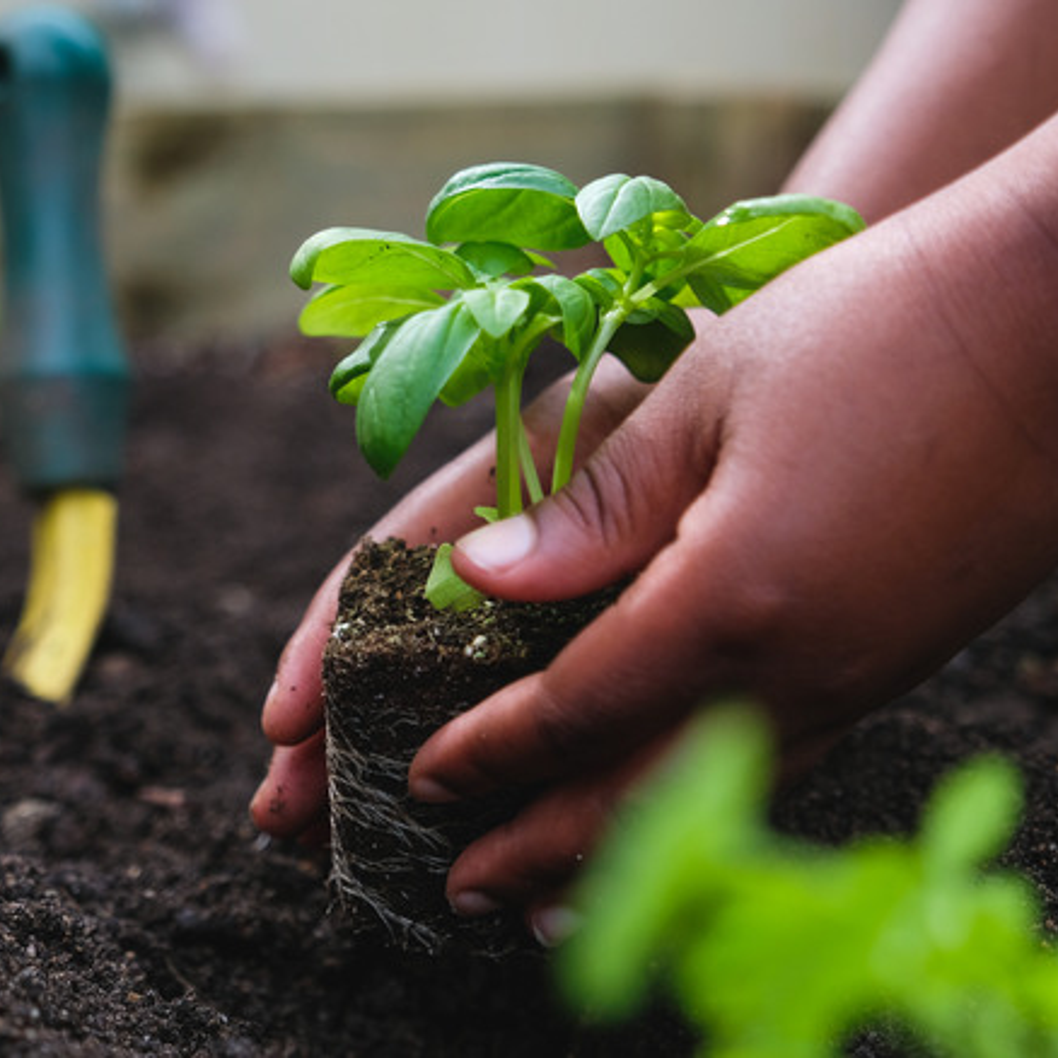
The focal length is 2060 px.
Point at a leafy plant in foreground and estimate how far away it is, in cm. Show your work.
Position in the image: (522, 303)
Edge pixels: (334, 370), (846, 206)
Size in the image = √((846 - 334)² + (370 - 206)²) = 538 px
Physical size ≈ 10.2 cm
Depth = focal length × physical size / size in the image = 2060 × 10.2 / 538 = 39.1 cm
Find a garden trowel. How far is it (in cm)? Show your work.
Position in the image: (54, 327)
Edge pixels: (39, 8), (68, 694)
Size in the image = √((68 - 39)² + (694 - 8)²) = 687 px
Physical size ≈ 20.6 cm
Depth = focal length × physical size / size in the image = 2060 × 20.6 / 687 = 61.8 cm
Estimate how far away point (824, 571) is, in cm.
36.2
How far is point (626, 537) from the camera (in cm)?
38.0
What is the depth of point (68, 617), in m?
0.621
